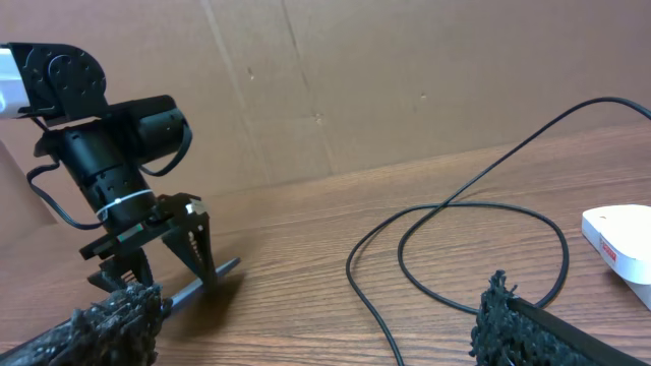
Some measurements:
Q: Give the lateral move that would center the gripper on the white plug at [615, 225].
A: right by 26.3 centimeters
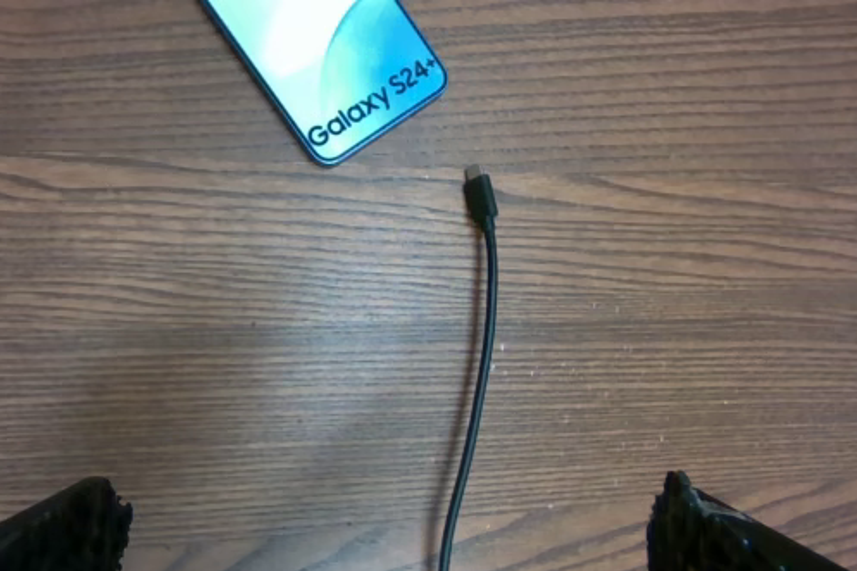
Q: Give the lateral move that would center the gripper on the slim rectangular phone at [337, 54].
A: left by 2.5 centimeters
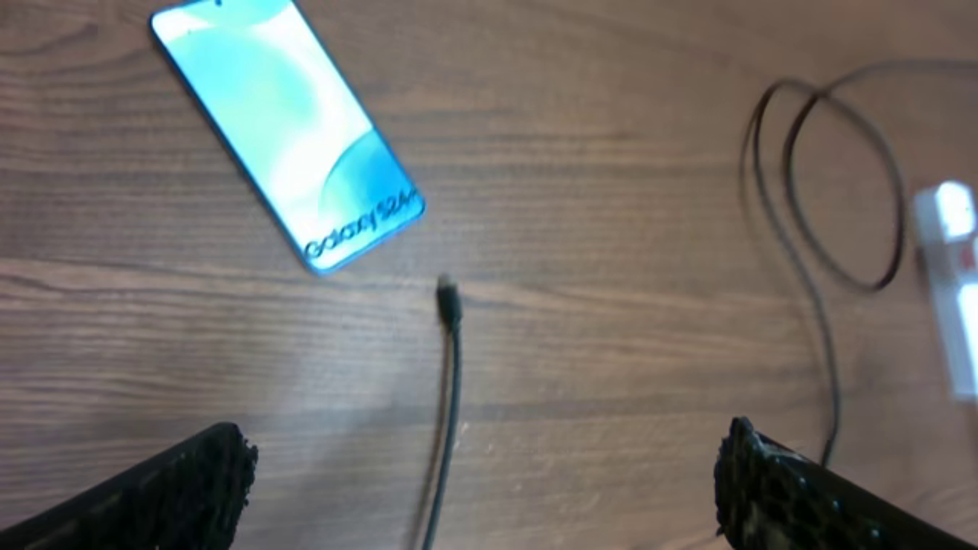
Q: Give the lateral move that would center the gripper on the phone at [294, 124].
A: left by 10.6 centimeters
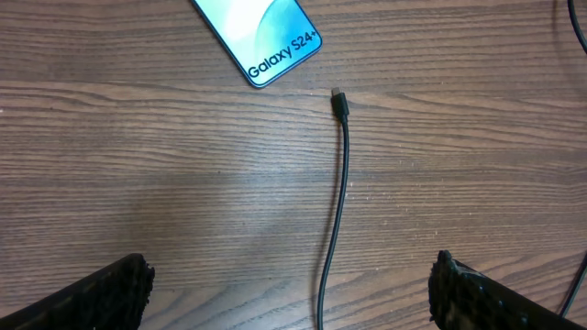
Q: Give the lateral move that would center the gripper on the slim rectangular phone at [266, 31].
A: left by 2.3 centimeters
